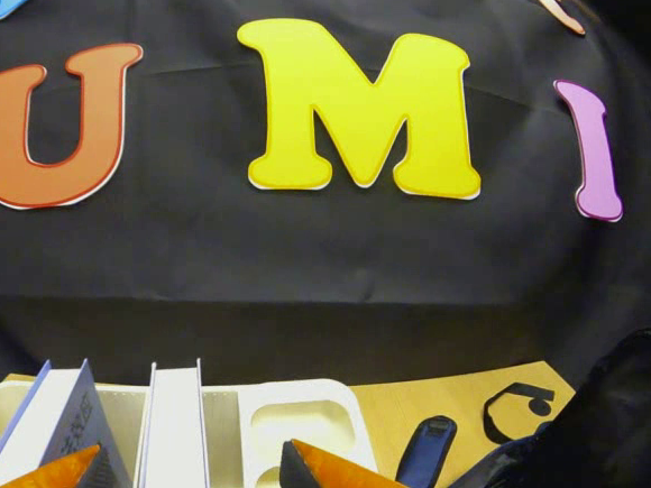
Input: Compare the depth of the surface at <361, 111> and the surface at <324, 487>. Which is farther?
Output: the surface at <361, 111>
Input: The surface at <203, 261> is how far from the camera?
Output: 18.1 in
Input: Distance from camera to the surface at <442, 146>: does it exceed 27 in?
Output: no
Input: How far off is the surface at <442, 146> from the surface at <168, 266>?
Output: 17.4 in
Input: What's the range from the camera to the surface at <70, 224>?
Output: 16.2 in
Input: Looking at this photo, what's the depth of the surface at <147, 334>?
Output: 18.1 in
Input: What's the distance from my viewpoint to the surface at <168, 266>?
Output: 17.7 in
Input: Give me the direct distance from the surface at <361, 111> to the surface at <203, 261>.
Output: 12.8 in
